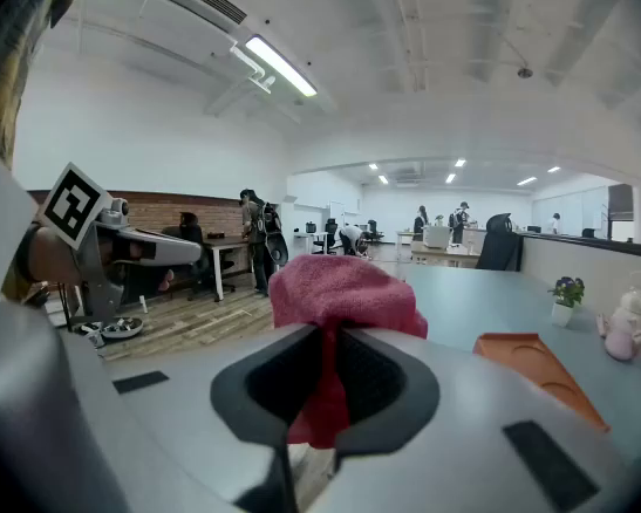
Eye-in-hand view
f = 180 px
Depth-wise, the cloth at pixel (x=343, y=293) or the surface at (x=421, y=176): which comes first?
Going with the cloth at pixel (x=343, y=293).
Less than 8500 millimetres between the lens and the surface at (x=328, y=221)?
yep
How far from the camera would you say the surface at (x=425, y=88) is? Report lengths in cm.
Roughly 189.2 centimetres.
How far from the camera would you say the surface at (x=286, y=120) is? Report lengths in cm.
The camera is 320.9 centimetres from the surface at (x=286, y=120).
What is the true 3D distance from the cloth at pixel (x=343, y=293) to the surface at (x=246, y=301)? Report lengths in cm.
Straight line: 244.0 centimetres.
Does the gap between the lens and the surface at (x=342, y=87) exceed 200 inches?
nope
